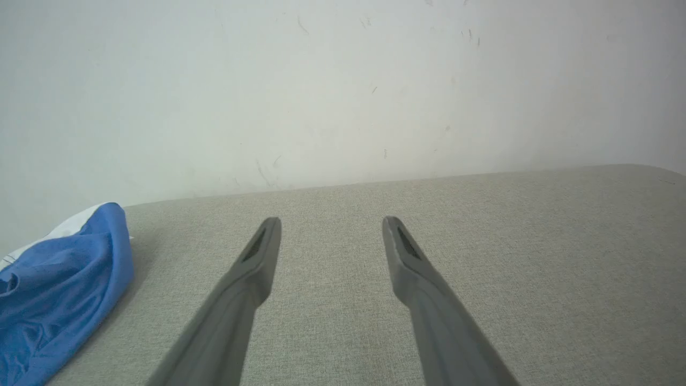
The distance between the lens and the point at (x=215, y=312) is 6.2 cm.
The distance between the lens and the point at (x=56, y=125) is 47.1 cm.
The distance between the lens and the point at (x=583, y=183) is 41.2 cm.
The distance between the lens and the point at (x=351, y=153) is 55.0 cm.
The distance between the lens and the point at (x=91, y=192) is 55.4 cm.
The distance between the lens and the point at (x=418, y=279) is 7.4 cm.
